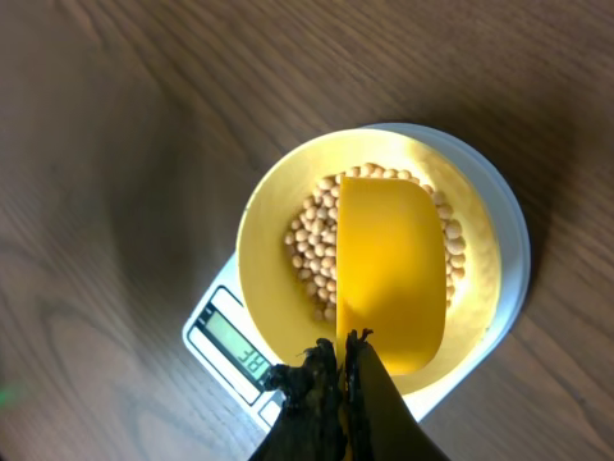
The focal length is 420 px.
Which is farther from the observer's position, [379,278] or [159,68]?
[159,68]

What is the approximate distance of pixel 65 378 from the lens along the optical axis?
363 mm

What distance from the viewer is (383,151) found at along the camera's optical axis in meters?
0.190

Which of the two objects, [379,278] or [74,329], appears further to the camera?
[74,329]

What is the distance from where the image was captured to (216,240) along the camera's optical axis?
0.302 meters

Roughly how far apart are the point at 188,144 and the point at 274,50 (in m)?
0.090

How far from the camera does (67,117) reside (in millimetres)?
345

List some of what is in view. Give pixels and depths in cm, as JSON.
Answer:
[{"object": "yellow scoop", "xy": [390, 268], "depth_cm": 11.3}, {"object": "bowl", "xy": [269, 237], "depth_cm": 21.5}]

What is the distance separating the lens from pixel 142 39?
0.315 m

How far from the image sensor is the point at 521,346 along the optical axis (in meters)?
0.233

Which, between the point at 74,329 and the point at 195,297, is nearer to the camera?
the point at 195,297

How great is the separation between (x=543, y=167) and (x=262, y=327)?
0.174m

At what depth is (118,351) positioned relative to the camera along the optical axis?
1.117 ft

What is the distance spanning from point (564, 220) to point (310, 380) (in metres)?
0.203

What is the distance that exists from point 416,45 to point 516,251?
0.135m

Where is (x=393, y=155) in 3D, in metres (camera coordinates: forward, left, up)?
(0.191, -0.040, 0.035)

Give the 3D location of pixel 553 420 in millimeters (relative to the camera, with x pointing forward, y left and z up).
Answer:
(229, -141, -109)

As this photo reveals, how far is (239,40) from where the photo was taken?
28.6 cm
